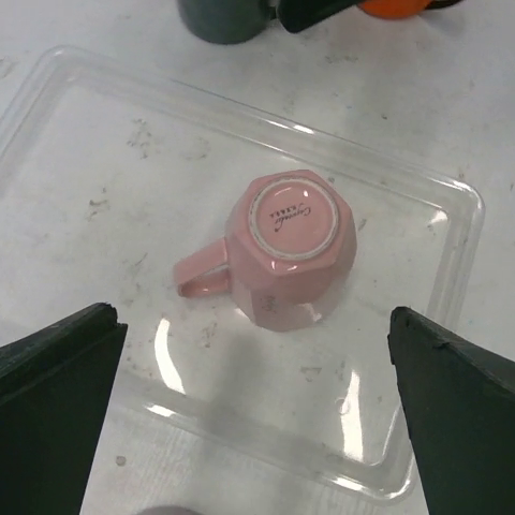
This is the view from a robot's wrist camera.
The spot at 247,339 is 0.0 in above the table.
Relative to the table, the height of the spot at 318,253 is 4.4 in.
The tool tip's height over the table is 7.5 in.
